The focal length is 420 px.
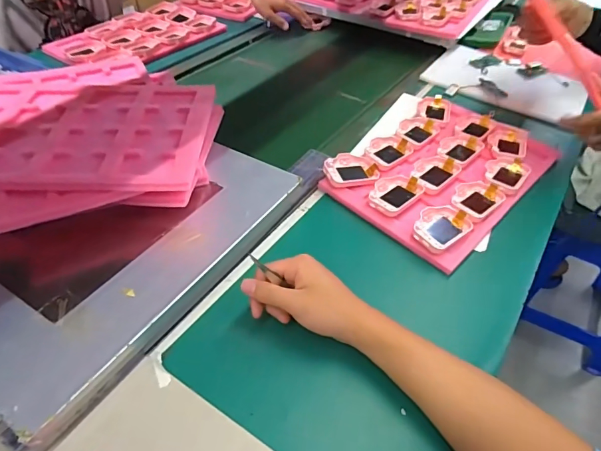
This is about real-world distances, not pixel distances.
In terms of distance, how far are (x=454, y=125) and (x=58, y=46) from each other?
0.88 metres

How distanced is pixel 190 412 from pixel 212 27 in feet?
3.08

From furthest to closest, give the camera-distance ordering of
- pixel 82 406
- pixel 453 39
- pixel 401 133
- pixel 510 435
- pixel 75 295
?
pixel 453 39, pixel 401 133, pixel 75 295, pixel 82 406, pixel 510 435

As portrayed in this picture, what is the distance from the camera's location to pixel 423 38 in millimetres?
985

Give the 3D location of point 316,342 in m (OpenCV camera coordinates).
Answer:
(0.017, 0.127, 0.453)

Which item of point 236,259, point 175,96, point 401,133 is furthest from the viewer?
point 401,133

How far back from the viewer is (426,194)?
0.61m

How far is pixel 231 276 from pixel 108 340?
0.16 m

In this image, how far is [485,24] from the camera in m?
1.09

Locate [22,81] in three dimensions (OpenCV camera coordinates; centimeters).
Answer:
(-44.1, -22.8, 66.2)

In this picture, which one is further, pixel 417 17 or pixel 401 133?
pixel 417 17

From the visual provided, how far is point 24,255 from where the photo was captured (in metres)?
0.52

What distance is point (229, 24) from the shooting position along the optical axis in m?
1.09

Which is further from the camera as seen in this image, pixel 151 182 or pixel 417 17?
pixel 417 17

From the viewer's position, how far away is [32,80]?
2.202 feet

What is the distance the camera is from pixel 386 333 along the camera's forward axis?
41.3 centimetres

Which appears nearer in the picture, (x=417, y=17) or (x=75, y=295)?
(x=75, y=295)

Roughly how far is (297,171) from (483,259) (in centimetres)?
29.0

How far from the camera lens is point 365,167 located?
0.66 metres

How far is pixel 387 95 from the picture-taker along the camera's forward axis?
2.822ft

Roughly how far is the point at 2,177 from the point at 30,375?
239 mm

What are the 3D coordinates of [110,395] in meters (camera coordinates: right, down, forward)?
(-0.187, 0.167, 0.409)

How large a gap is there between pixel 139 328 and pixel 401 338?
0.26m
